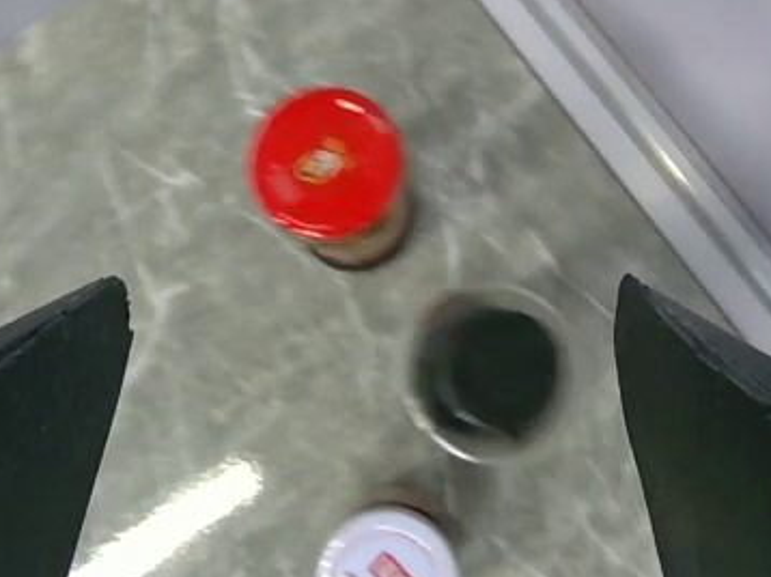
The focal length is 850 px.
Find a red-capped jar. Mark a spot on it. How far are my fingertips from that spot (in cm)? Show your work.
Where the fingertips would meet: at (364, 303), depth ≈ 14.9 cm
Red-capped jar: at (328, 171), depth ≈ 35.5 cm
Ahead = object depth - fingertip depth = 35.5 - 14.9 = 20.6 cm
Right of the fingertips ≈ -2.2 cm
Down from the fingertips ≈ -3.0 cm
Distance = sqrt(ahead^2 + right^2 + down^2) = sqrt(20.6^2 + (-2.2)^2 + (-3.0)^2) = 20.9 cm
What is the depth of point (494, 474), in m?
0.45
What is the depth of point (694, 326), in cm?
11.8
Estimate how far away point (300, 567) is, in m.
0.45
